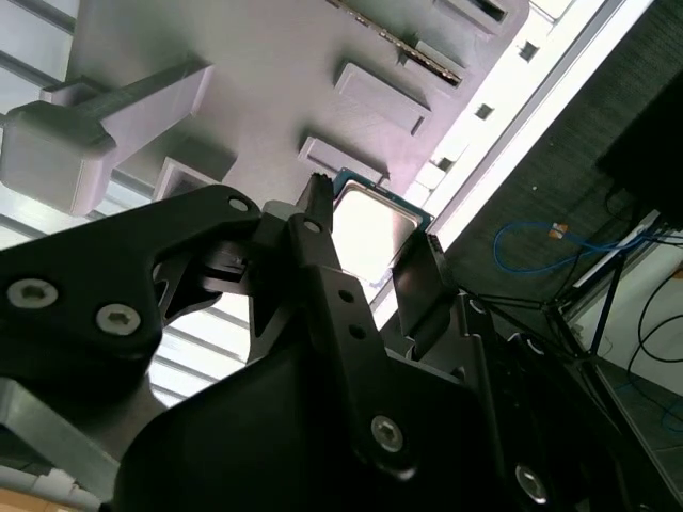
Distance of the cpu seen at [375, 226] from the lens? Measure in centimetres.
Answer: approx. 14.8 centimetres
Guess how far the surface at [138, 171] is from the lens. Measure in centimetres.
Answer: approx. 28.1 centimetres
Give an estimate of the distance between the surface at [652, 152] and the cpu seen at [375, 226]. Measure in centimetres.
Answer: approx. 118.8 centimetres
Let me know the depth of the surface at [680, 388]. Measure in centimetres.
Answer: approx. 142.7 centimetres
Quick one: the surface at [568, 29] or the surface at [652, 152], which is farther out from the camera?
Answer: the surface at [652, 152]
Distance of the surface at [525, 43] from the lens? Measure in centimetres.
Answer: approx. 23.8 centimetres
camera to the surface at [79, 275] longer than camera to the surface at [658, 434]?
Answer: no
